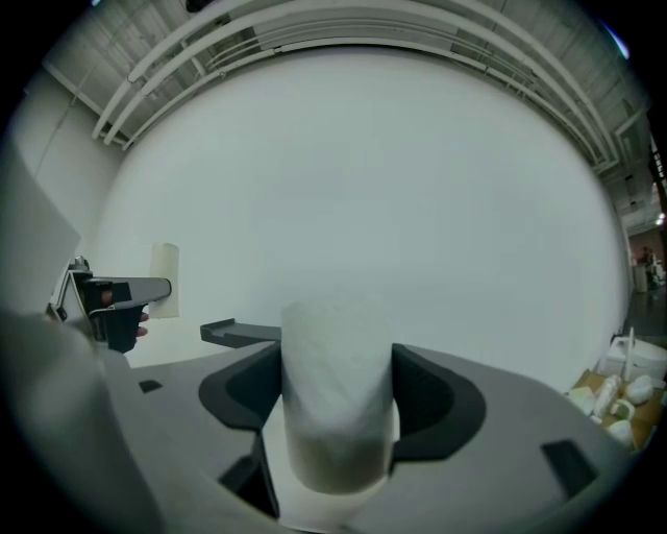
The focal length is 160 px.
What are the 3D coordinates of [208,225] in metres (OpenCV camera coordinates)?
(-0.306, -0.097, 0.313)

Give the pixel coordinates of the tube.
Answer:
[166,261]

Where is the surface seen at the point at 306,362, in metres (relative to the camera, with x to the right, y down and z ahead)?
(-0.017, 0.058, 0.085)

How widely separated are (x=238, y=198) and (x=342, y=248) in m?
0.273

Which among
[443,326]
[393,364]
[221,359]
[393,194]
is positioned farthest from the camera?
[393,194]

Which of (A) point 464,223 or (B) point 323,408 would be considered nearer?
(B) point 323,408

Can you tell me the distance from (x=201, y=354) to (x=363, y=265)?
415mm

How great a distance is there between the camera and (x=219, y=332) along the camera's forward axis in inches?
7.79

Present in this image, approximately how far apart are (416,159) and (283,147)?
319 mm

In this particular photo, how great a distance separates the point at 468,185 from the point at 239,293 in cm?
55.9

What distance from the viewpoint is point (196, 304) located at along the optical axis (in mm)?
288

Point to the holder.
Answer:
(241, 332)

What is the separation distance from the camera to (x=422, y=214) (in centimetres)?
27.5

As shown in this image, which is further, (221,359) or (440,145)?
(440,145)

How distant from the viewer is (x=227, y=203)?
31.7 centimetres

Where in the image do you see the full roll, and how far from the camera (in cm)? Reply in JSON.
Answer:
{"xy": [339, 392], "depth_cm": 7.9}

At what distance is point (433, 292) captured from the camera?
0.252 meters

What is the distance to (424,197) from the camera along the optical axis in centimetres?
28.0

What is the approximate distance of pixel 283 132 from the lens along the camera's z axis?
0.339 meters

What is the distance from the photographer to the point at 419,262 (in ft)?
0.859
